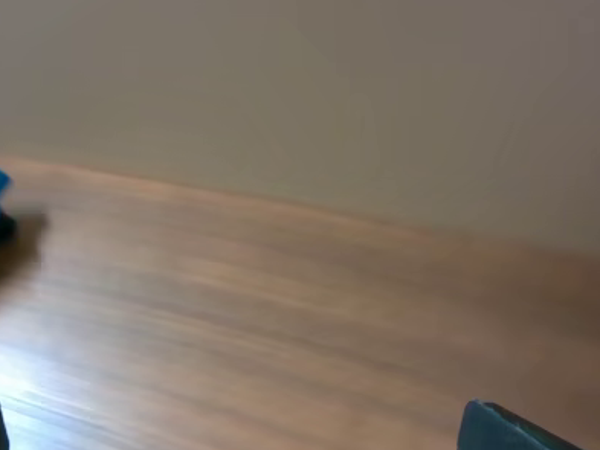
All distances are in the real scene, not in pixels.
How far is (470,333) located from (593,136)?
0.790 ft

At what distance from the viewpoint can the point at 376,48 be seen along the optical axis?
0.542 meters

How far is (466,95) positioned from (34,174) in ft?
2.125

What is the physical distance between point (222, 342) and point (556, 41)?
0.448 meters

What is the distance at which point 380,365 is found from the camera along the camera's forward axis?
54.0 cm

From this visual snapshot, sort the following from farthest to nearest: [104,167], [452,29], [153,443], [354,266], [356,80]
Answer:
1. [104,167]
2. [354,266]
3. [356,80]
4. [452,29]
5. [153,443]

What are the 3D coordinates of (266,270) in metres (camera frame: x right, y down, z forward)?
(-0.044, 0.059, 0.631)

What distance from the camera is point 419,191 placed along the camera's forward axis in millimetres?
659

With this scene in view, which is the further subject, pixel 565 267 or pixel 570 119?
pixel 565 267

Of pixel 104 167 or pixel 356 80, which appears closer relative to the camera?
pixel 356 80

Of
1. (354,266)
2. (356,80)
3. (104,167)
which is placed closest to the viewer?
(356,80)

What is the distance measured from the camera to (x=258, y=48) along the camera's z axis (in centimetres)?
57.1

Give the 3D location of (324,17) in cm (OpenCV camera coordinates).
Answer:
(2.3, -21.6, 53.1)

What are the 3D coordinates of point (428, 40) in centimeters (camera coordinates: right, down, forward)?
(12.7, -18.6, 52.7)

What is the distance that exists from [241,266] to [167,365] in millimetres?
166

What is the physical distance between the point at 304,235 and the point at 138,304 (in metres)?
0.239

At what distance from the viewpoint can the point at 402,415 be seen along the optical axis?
499 mm

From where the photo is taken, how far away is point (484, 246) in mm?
677

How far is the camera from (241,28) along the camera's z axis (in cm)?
55.8

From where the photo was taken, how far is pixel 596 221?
0.631 meters

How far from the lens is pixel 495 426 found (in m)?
0.089

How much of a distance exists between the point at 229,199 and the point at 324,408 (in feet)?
1.143

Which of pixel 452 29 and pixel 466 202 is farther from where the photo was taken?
pixel 466 202
